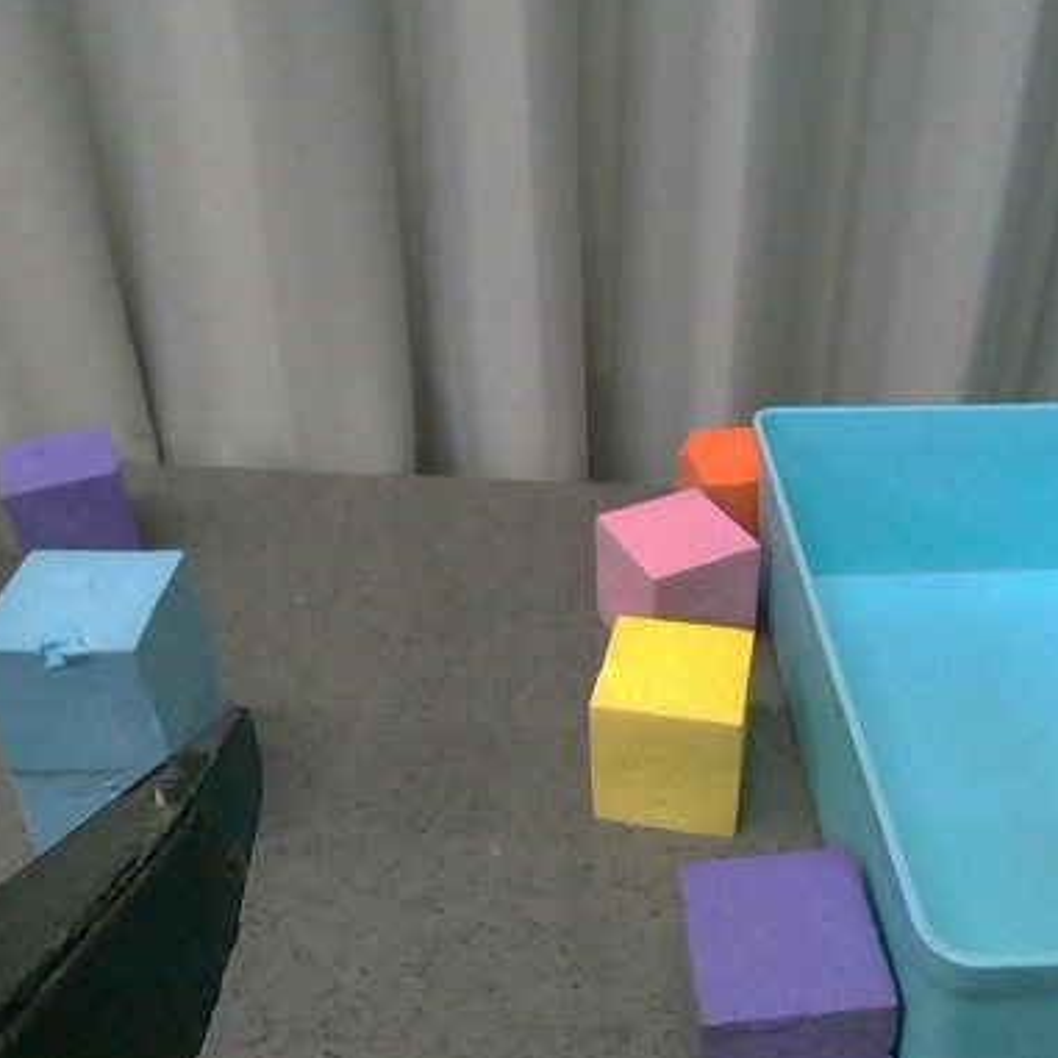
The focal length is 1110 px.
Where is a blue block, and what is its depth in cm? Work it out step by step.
Location: (90, 651)
Edges: (93, 553), (93, 770)
Size in the image = 770 - 553 = 217 px
Physical size ≈ 8.1 cm
Depth = focal length × physical size / size in the image = 1110 × 8.1 / 217 = 41.4 cm
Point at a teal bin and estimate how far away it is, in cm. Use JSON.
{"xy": [1009, 590], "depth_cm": 59.2}
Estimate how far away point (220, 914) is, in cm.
9.0
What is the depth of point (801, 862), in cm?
36.2
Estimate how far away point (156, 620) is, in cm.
39.9
